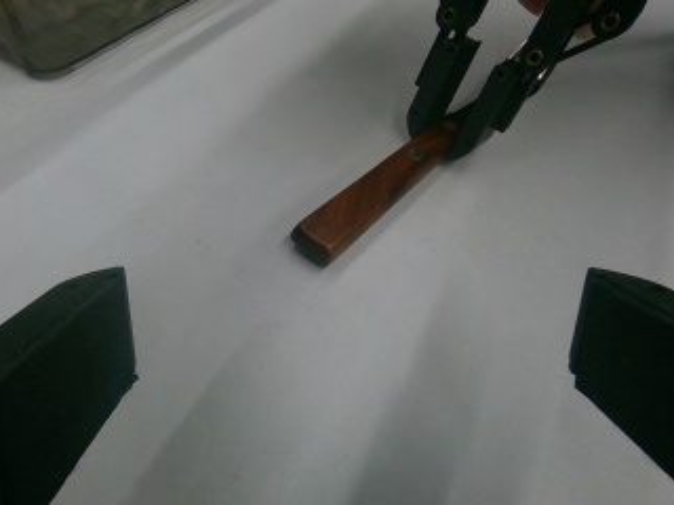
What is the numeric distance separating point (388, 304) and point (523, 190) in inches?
3.36

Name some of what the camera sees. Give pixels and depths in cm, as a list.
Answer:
- wooden-handled utensil [369, 194]: 16.2 cm

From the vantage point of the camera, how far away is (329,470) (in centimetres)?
11.3

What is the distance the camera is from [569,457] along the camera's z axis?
12.7 centimetres

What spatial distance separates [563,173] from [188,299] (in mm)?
164

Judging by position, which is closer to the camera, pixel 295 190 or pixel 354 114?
pixel 295 190

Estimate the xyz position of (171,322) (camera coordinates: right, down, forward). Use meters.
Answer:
(-0.048, 0.020, 0.128)

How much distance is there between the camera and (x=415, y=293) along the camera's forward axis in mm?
150

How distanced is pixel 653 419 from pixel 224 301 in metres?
0.105

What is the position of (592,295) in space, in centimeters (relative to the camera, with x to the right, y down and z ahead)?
(4.0, 0.7, 7.4)

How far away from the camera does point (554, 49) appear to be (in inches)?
6.19

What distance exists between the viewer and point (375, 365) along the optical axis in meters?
0.133

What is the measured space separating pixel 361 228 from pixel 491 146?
0.087 metres

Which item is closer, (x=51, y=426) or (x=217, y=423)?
(x=51, y=426)

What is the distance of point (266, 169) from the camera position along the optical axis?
0.172m

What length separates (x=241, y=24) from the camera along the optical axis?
232 mm

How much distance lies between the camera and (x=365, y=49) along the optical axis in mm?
237

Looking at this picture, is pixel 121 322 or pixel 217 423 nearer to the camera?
pixel 121 322
